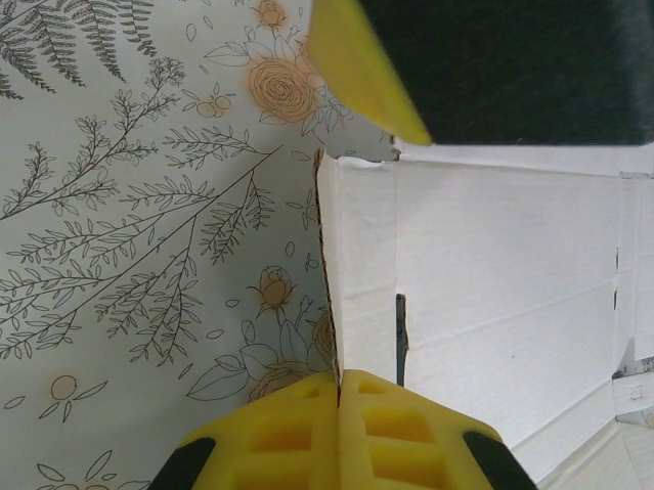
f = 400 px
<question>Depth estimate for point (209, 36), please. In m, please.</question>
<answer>About 0.223 m.</answer>
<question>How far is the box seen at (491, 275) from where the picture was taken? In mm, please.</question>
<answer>About 160 mm.</answer>
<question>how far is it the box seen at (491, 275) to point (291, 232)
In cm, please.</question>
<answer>About 9.8 cm.</answer>
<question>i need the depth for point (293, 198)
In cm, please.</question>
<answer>About 21.1 cm.</answer>
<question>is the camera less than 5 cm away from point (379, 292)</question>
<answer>No.</answer>
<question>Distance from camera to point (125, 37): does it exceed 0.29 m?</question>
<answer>No.</answer>
